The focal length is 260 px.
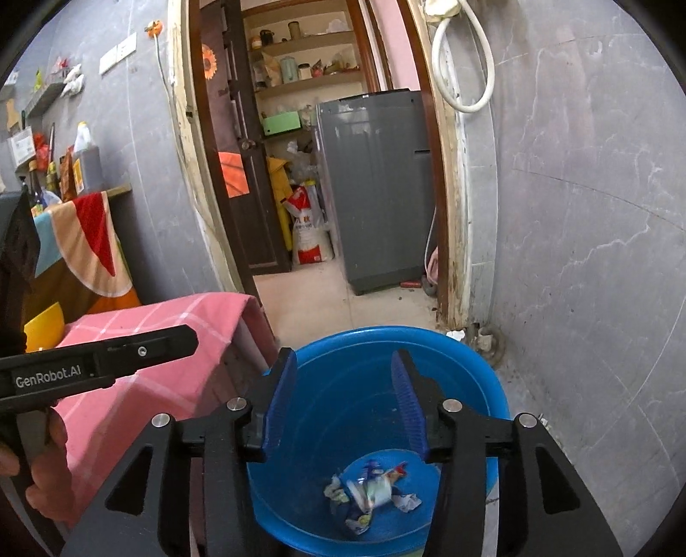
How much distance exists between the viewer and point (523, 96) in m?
0.37

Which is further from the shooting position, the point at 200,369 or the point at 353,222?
the point at 353,222

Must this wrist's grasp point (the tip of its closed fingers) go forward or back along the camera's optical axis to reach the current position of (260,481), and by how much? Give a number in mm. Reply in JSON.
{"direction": "forward", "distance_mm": 62}

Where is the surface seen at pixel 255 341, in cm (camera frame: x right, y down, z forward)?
(-12.8, 8.4, 37.6)

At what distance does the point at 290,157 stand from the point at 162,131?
1043 millimetres

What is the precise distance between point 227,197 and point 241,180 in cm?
71.5

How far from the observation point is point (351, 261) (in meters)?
1.13

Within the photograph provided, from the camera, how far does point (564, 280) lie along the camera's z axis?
0.42 meters

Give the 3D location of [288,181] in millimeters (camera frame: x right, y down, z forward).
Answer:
(-324, -655, 1538)

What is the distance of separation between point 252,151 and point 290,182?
1.151 ft

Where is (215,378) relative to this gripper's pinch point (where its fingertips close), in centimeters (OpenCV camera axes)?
(-12.2, 5.3, 9.4)

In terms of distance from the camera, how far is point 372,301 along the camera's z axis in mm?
1162

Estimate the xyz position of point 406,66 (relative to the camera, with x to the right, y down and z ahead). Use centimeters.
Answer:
(35.0, -117.0, 101.0)

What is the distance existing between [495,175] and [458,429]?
768 mm

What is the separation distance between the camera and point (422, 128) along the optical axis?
897 millimetres

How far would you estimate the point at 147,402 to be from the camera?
0.501 feet

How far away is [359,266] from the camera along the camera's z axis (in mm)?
1146

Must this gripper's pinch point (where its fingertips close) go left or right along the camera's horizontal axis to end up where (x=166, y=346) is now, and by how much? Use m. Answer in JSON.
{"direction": "left", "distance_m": 0.095}

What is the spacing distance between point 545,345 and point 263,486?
67.2 cm

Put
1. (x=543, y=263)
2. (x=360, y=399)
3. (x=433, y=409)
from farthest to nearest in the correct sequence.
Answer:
(x=543, y=263)
(x=360, y=399)
(x=433, y=409)

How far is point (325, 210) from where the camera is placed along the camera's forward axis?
62.94 inches

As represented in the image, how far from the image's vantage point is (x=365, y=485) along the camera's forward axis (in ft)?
1.12

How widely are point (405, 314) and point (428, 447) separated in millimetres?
1004

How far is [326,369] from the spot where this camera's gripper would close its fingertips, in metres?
0.22

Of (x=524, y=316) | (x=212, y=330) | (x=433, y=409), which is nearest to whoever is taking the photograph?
(x=433, y=409)

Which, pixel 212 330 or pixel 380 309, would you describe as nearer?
pixel 212 330

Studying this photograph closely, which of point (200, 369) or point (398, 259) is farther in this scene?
point (398, 259)
